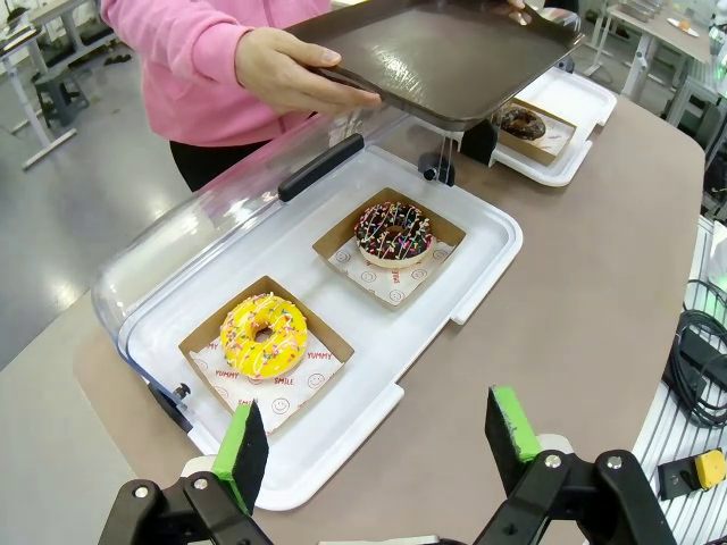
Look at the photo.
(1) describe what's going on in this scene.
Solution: someone in a pink top is holding a dark tray over a brownish table. on the table, a white tray with an open clear lid holds a couple of donuts in small cardboard boxes, and another donut sits on a white tray farther back. black gripper jaws with green pads reach in from the bottom of the view.
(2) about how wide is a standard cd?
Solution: a standard cd is about 12 centimeters across.
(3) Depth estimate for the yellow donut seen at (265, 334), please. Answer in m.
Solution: 0.427
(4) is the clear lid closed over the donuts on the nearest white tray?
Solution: no, it's open
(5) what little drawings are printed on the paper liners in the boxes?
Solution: smiley faces
